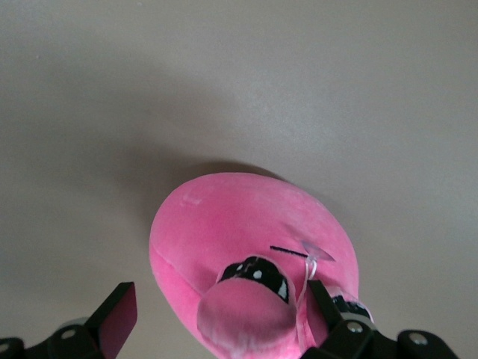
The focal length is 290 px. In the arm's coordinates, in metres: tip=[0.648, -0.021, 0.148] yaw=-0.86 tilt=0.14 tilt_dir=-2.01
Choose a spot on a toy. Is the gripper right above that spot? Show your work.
Toy: at (240, 241)
Spot straight below the gripper: (221, 286)
Error right in the picture ~ 0.012 m
Error up in the picture ~ 0.016 m
Picture right, in the arm's axes = (cos(yaw), sin(yaw)) = (cos(-0.86), sin(-0.86)) = (0.652, -0.758)
Picture up, in the arm's axes = (-sin(yaw), cos(yaw)) = (0.758, 0.652)
Move = error right * picture right + error up * picture up = 0.012 * (0.652, -0.758) + 0.016 * (0.758, 0.652) = (0.020, 0.001) m
Goal = tip + move = (0.648, -0.021) + (0.020, 0.001) = (0.668, -0.020) m
Distance to move = sqrt(0.020**2 + 0.001**2) = 0.02002 m
Lined up (within 0.02 m)? 0.02002 >= 0.02, so no
